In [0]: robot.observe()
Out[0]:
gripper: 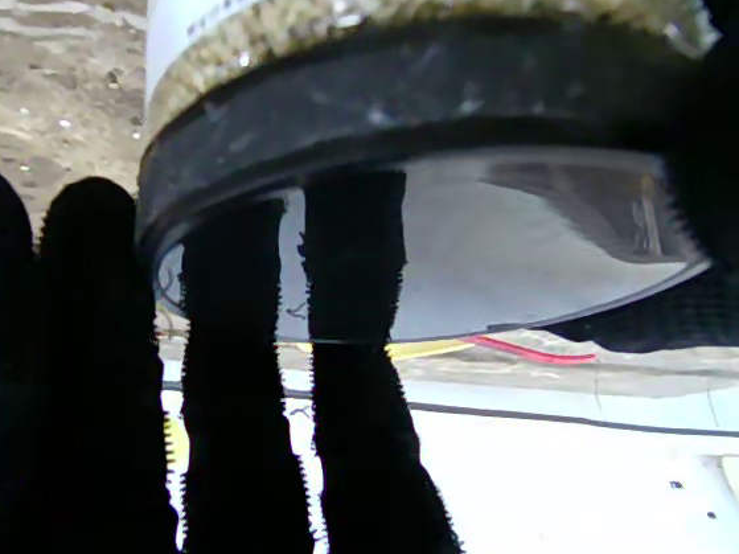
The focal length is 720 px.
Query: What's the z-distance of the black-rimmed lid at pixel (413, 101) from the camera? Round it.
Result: 3 inches
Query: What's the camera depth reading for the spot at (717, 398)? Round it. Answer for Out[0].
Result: 36 inches
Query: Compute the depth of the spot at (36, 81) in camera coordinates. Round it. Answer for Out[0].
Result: 8 inches
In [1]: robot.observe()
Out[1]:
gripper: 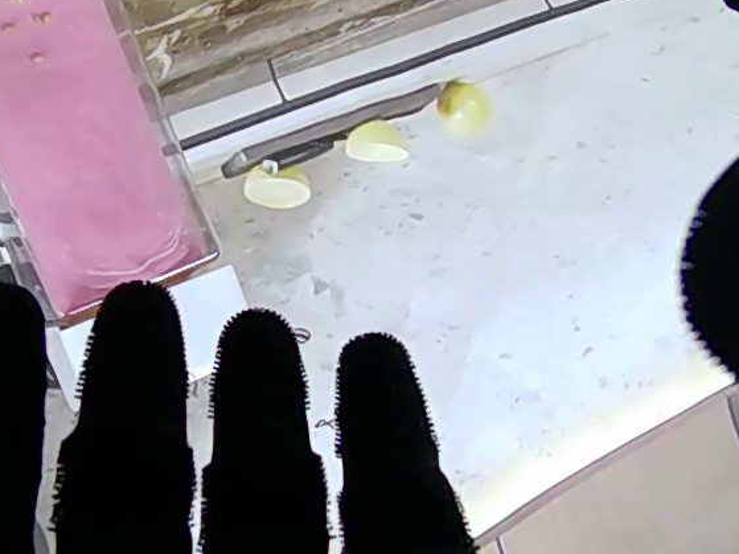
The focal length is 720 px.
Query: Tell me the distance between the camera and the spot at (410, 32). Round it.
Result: 22 inches
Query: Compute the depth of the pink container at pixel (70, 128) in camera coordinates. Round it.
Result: 8 inches
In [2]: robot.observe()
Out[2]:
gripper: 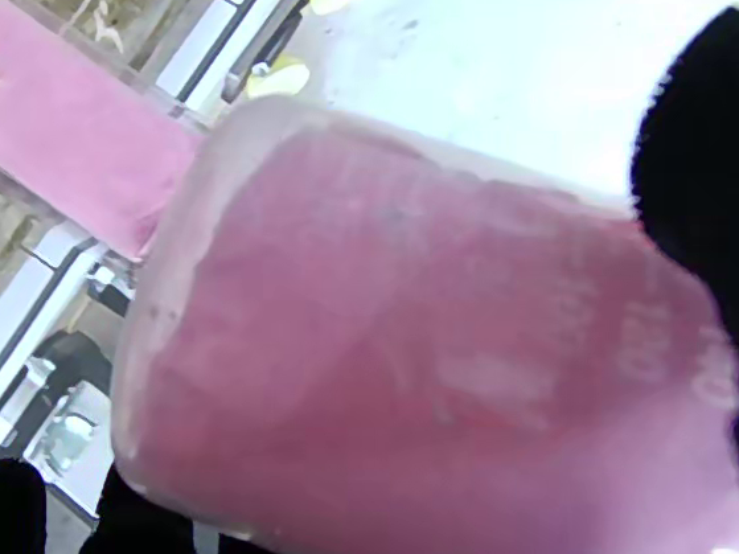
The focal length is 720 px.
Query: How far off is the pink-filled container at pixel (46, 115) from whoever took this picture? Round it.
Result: 9 inches
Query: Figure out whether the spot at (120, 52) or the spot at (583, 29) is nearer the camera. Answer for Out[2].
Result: The spot at (120, 52)
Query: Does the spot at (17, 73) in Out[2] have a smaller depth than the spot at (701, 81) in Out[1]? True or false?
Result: True
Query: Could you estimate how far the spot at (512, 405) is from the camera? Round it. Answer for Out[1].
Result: 21 inches
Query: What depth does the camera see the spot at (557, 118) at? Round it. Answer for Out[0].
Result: 3 inches
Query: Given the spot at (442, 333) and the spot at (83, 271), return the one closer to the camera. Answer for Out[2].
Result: The spot at (442, 333)
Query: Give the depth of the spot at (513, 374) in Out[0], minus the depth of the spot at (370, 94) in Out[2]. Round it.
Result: 6 inches
